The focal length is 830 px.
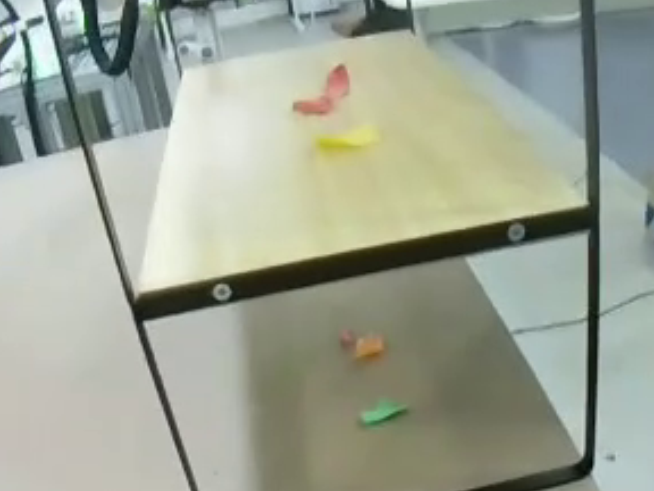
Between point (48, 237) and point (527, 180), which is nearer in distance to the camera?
point (527, 180)

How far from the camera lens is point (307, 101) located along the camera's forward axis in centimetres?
53.6

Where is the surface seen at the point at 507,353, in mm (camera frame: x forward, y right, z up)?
(522, 116, -69)

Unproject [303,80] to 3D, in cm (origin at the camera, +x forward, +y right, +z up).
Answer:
(60.5, -1.8, 12.2)

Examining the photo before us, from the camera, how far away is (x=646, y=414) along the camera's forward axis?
1561 millimetres

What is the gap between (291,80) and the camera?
0.61 m

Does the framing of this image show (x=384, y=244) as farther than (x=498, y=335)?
No

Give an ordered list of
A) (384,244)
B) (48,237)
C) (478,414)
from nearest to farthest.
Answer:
1. (384,244)
2. (478,414)
3. (48,237)

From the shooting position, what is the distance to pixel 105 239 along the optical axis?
875 millimetres

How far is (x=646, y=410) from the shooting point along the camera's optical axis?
1569 millimetres

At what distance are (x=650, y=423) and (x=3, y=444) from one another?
132.5cm

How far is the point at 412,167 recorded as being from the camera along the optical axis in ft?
1.30

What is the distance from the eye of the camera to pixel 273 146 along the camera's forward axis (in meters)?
0.48

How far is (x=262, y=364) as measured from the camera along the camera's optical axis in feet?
1.88

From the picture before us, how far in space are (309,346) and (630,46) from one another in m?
2.36

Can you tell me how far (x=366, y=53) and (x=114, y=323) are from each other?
12.07 inches

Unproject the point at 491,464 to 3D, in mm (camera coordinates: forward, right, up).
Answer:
(428, 88, -117)

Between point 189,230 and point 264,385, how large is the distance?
0.614 feet

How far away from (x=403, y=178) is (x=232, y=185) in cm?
9.8

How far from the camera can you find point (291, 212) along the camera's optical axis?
0.38 m

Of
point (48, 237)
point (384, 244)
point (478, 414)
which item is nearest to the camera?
point (384, 244)

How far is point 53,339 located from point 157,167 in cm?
41.1
